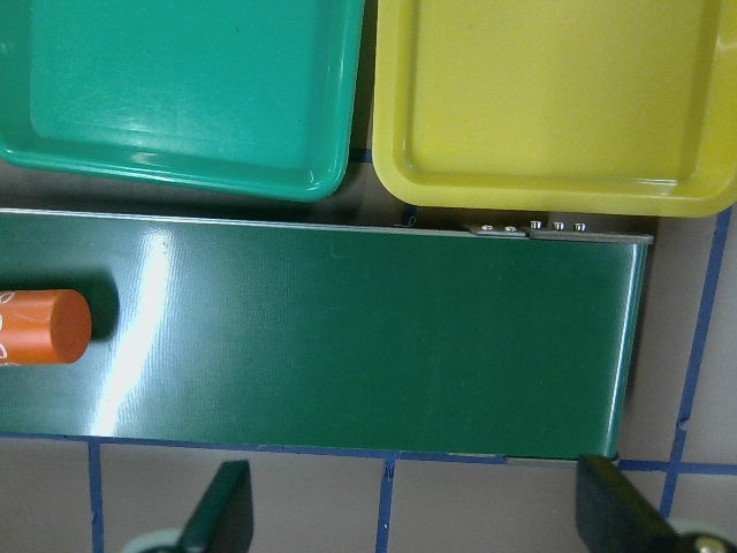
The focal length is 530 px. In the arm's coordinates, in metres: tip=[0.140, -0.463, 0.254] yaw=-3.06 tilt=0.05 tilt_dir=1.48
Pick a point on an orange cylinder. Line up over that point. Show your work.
Orange cylinder: at (44, 323)
Spot straight below the gripper: (393, 324)
Gap right in the image ≈ -0.209 m
Gap up in the image ≈ 0.011 m
Image right, in the arm's axes = (cos(yaw), sin(yaw)) = (cos(-3.06), sin(-3.06)) = (-0.997, -0.082)
Image up, in the arm's axes = (-sin(yaw), cos(yaw)) = (0.082, -0.997)
Move = gap right · image right + gap up · image up = -0.209 · (-0.997, -0.082) + 0.011 · (0.082, -0.997) = (0.209, 0.006) m
Goal = tip + move = (0.140, -0.463) + (0.209, 0.006) = (0.349, -0.457) m
Length of the move = √(0.209² + 0.006²) = 0.209 m
Lined up already (within 0.02 m)? 0.209 ≥ 0.02, so no
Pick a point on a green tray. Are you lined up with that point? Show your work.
Green tray: at (223, 95)
Spot straight below the gripper: (393, 324)
Gap right in the image ≈ -0.118 m
Gap up in the image ≈ 0.157 m
Image right, in the arm's axes = (cos(yaw), sin(yaw)) = (cos(-3.06), sin(-3.06)) = (-0.997, -0.082)
Image up, in the arm's axes = (-sin(yaw), cos(yaw)) = (0.082, -0.997)
Move = gap right · image right + gap up · image up = -0.118 · (-0.997, -0.082) + 0.157 · (0.082, -0.997) = (0.131, -0.147) m
Goal = tip + move = (0.140, -0.463) + (0.131, -0.147) = (0.271, -0.610) m
Length of the move = √(0.131² + (-0.147)²) = 0.197 m
Lined up (within 0.02 m)? 0.197 ≥ 0.02, so no
